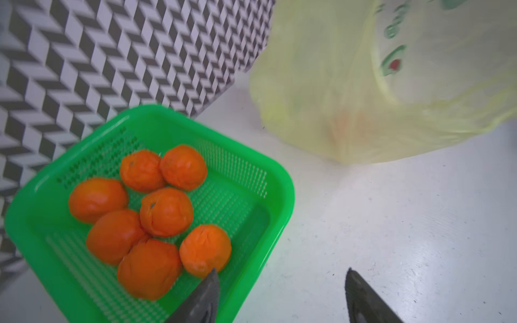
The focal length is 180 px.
Are my finger tips less than 10 centimeters off from the orange at [205, 249]?
Nope.
